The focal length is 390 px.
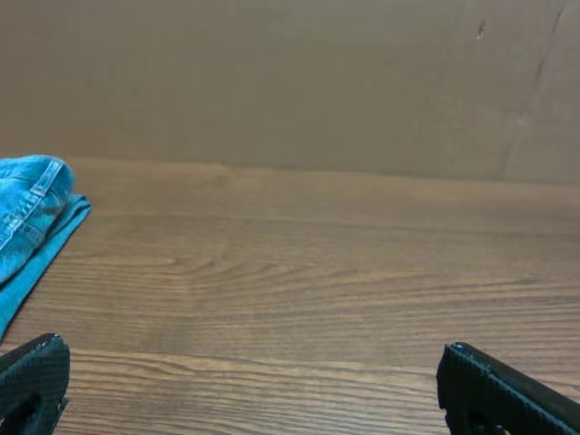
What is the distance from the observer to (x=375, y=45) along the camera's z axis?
54.8cm

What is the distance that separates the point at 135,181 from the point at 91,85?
161 millimetres

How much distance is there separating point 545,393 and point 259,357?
0.820 ft

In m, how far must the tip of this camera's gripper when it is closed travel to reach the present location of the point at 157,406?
0.200

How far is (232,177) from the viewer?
1.882 ft

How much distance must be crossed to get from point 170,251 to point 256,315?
12.6cm

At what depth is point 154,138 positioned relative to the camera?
59.0 centimetres

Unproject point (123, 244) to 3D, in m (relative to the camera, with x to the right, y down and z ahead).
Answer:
(-0.177, 0.029, 0.404)

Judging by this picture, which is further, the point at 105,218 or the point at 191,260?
the point at 105,218

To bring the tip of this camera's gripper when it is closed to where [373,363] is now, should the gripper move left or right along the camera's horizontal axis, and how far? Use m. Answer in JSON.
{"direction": "right", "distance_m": 0.073}

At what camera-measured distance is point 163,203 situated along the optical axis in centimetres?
48.7

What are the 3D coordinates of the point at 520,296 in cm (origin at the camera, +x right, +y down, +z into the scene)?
(22.1, 7.7, 39.6)

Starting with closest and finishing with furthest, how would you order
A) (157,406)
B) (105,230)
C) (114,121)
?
(157,406)
(105,230)
(114,121)

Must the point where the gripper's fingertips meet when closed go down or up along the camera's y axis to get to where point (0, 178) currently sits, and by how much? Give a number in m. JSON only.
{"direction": "up", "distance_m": 0.073}

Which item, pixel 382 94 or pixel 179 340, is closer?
pixel 179 340

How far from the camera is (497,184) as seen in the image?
0.636m

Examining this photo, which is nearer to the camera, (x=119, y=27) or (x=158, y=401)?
(x=158, y=401)

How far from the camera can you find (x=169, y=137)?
591 millimetres

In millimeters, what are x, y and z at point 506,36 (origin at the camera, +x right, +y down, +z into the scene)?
(293, -245, 555)

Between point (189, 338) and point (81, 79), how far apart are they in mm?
438

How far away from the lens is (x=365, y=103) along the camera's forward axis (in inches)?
23.03

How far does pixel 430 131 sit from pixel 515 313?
32.3cm

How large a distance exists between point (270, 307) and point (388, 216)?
0.233 meters

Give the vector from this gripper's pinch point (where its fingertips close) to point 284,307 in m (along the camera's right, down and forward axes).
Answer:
(0.003, 0.046, 0.254)

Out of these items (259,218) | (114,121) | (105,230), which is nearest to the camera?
(105,230)

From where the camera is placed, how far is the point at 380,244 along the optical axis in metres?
0.453

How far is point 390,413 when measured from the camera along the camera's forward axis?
10.65 inches
